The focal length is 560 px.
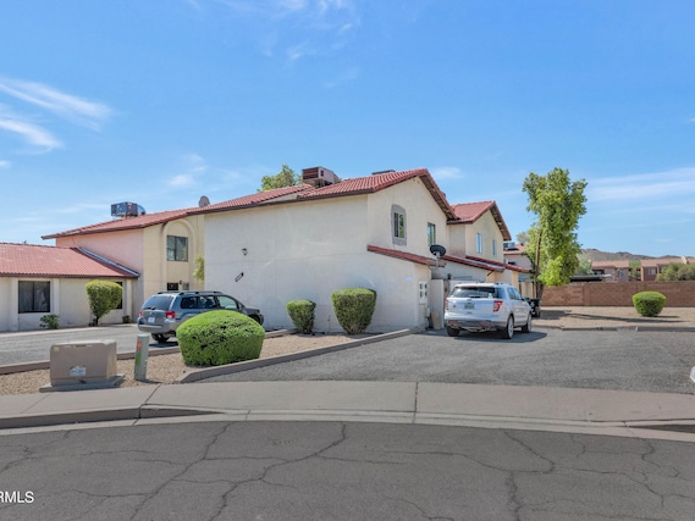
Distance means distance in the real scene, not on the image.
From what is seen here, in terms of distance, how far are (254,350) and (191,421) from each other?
4324 mm

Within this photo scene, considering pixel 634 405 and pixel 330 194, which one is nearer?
pixel 634 405

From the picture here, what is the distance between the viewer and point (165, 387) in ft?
31.0

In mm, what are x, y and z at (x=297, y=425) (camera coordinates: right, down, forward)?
(-657, 2159, 7266)

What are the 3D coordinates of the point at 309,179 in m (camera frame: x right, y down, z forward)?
(-1.67, -3.55, 24.43)

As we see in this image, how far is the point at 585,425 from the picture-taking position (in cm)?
734

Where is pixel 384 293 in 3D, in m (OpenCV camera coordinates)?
(1.31, 1.18, 19.93)

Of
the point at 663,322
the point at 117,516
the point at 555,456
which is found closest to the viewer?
the point at 117,516

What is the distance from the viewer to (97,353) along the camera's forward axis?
987 cm

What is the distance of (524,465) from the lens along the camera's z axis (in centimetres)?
565

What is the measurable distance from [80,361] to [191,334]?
226 centimetres

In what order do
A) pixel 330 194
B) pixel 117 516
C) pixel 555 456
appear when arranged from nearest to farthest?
pixel 117 516
pixel 555 456
pixel 330 194

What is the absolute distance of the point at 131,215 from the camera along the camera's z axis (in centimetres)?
3673

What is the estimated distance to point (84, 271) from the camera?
29072 mm

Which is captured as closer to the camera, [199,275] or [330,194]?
[330,194]

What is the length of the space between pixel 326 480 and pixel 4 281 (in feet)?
84.3

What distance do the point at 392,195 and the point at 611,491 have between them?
1809 centimetres

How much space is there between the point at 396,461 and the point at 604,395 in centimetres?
455

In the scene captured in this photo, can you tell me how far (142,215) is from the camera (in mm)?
37090

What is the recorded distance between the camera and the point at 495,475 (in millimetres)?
5340

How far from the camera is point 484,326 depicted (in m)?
16.6

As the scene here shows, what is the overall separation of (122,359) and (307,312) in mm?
8317

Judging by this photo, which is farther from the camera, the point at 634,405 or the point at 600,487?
the point at 634,405
